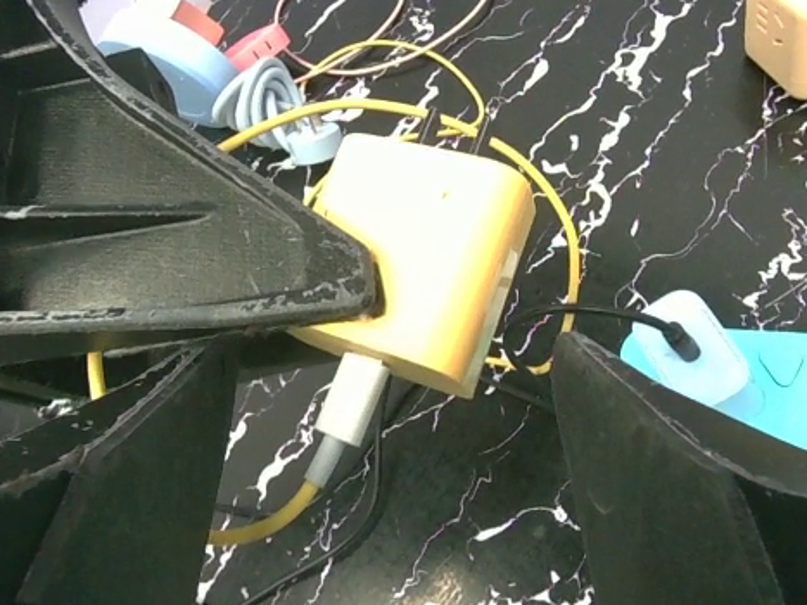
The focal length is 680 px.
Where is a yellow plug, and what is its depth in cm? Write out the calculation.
Location: (441, 218)
Edge pixels: (373, 357), (444, 151)
Size in the image = sqrt((444 - 373)^2 + (357 - 151)^2) = 218 px
Physical size ≈ 4.2 cm
Depth = focal length * physical size / size in the image = 680 * 4.2 / 218 = 13.1 cm
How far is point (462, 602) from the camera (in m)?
0.29
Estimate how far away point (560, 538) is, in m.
0.29
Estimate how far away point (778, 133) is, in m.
0.35
